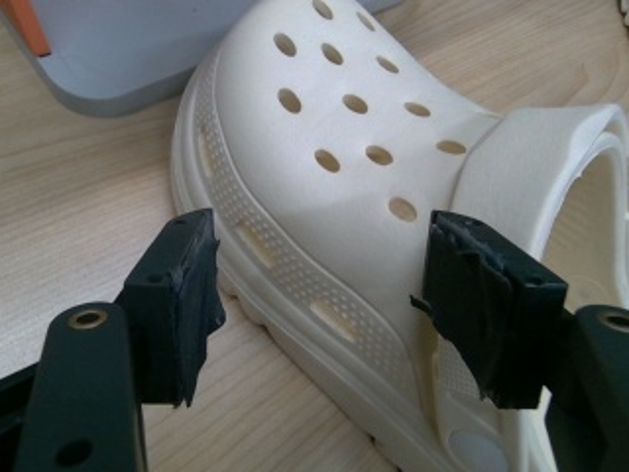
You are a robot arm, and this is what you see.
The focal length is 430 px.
1. The spot at (22,30) — depth? (Unit: cm) Answer in JSON.
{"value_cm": 16.1}
2. The spot at (409,419) — depth? (Unit: cm) Answer in JSON.
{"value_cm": 13.6}
3. The spot at (494,176) — depth? (Unit: cm) Answer in JSON.
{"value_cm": 11.3}
4. The spot at (571,115) — depth? (Unit: cm) Answer in JSON.
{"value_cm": 11.6}
